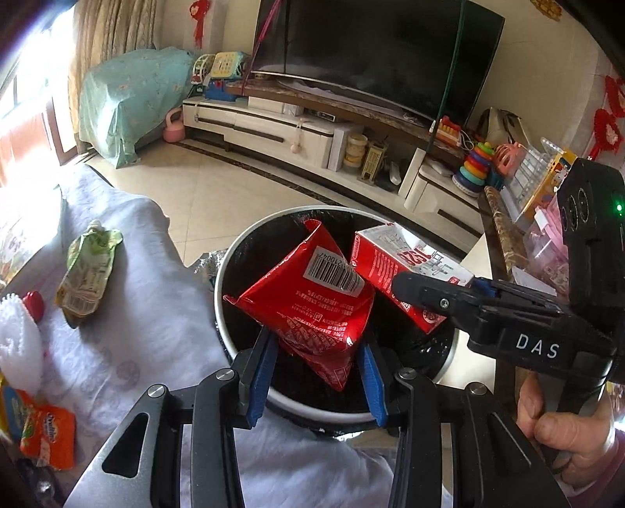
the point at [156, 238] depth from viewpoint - 23.5 centimeters
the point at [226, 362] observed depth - 16.6 centimeters
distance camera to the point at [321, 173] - 114.8 centimeters
